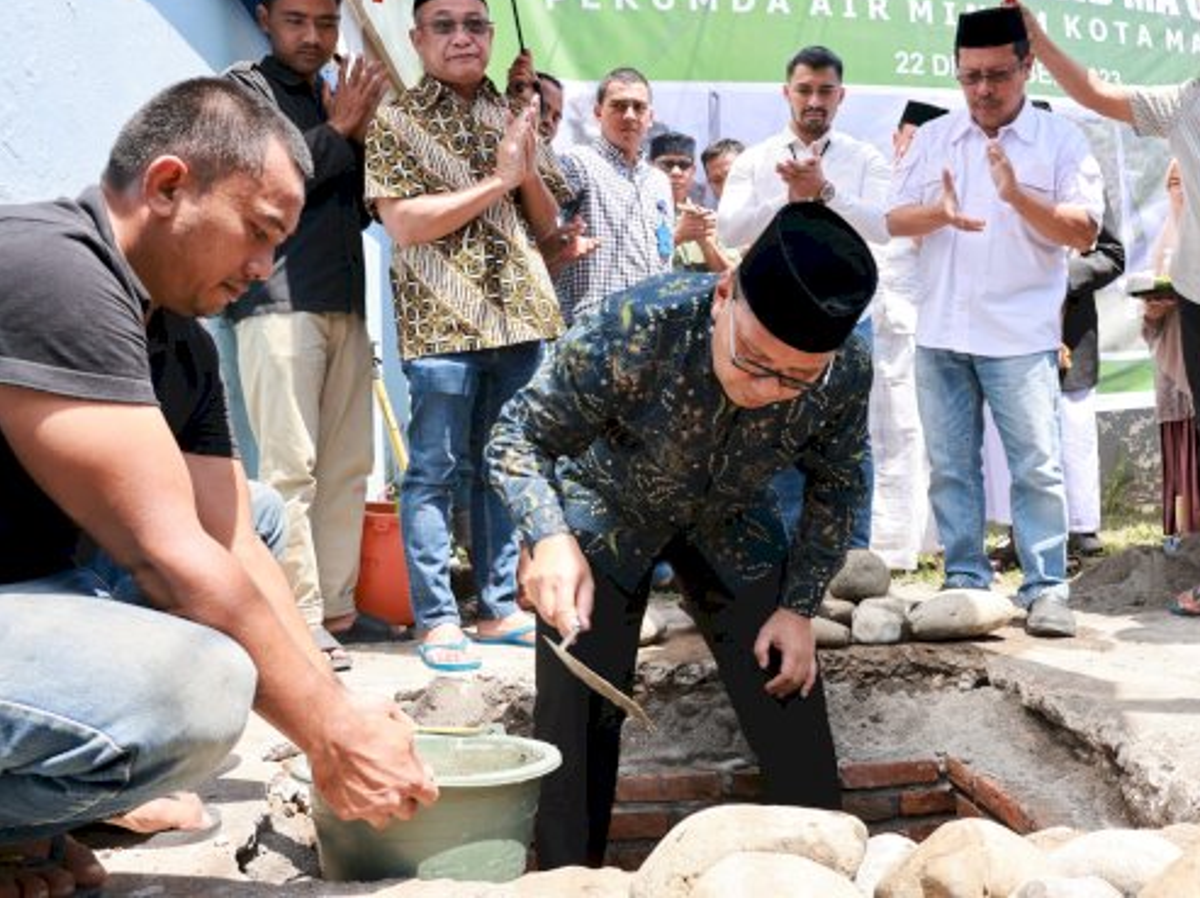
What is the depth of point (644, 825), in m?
4.05
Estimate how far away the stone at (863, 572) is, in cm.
511.7
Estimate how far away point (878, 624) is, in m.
4.48
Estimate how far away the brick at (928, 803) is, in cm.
401.2
